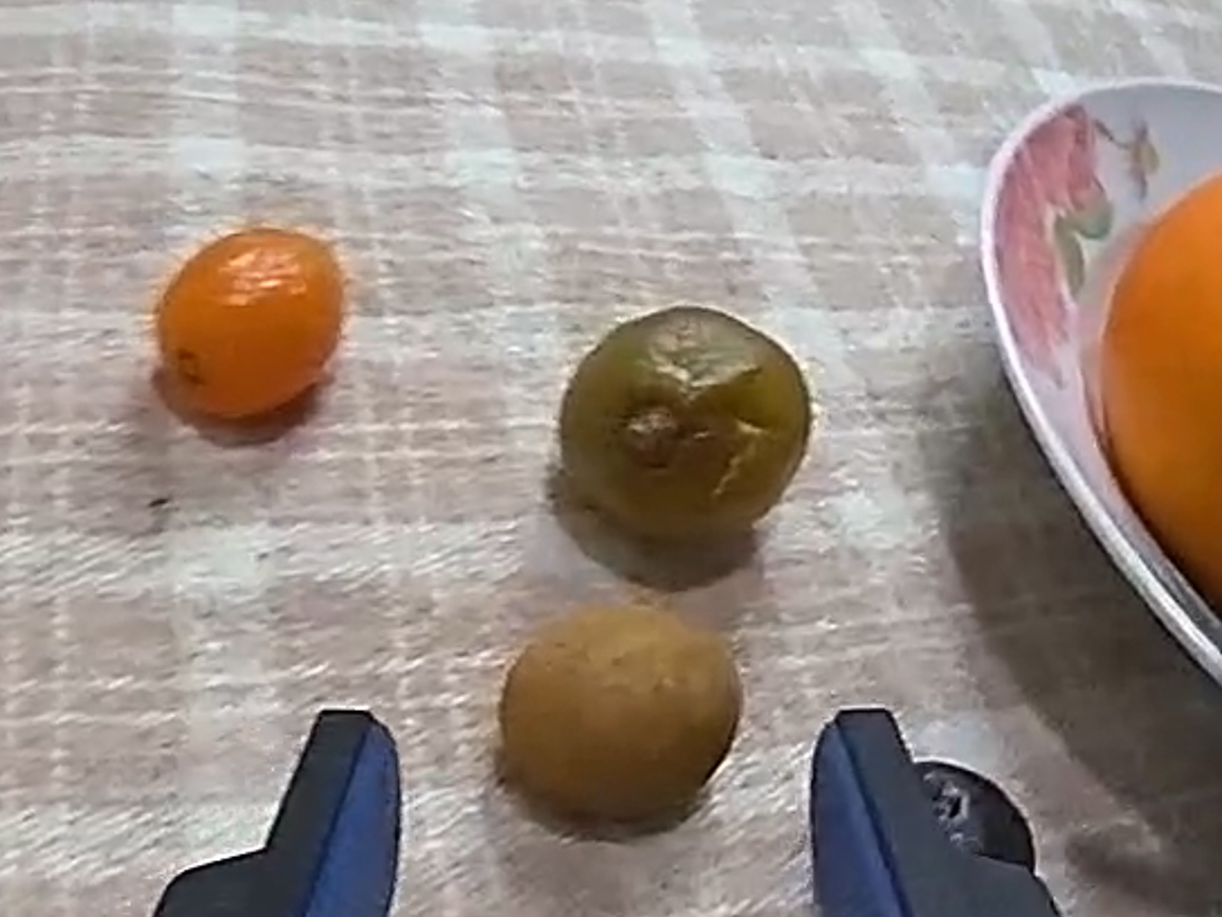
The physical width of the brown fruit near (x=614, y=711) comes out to 0.03 m.
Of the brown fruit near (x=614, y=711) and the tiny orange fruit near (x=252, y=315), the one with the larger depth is the tiny orange fruit.
